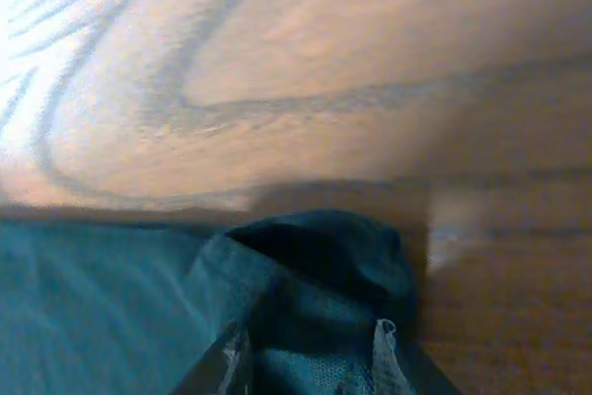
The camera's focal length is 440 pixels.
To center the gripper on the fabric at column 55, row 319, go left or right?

left

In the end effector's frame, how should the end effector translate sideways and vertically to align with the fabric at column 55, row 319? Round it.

left 12 centimeters, then down 7 centimeters

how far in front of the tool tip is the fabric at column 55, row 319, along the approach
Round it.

9 centimeters

